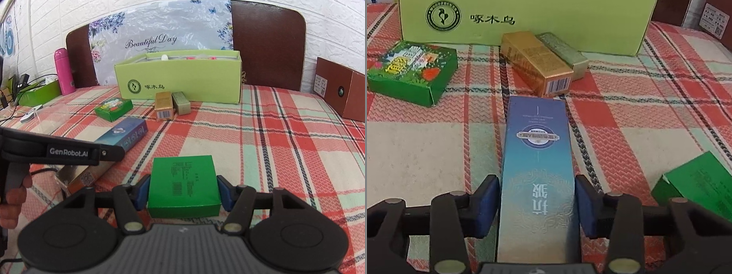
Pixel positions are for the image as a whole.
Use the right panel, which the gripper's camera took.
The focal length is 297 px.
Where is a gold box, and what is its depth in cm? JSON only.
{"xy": [537, 66], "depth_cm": 25.0}
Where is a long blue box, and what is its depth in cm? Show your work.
Pixel: (537, 157)
Edges: (502, 179), (574, 181)
Apparent span = √((574 − 502)² + (181 − 179)²) = 72 px
Actual span ≈ 3.6 cm
Depth = focal length × actual span / apparent span = 297 × 3.6 / 72 = 14.9 cm
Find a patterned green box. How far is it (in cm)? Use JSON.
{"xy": [412, 70], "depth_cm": 22.4}
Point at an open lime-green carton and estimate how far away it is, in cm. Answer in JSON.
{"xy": [524, 14], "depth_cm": 29.2}
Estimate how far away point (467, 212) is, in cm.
10.0
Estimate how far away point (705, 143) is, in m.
0.249
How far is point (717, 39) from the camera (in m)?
0.480
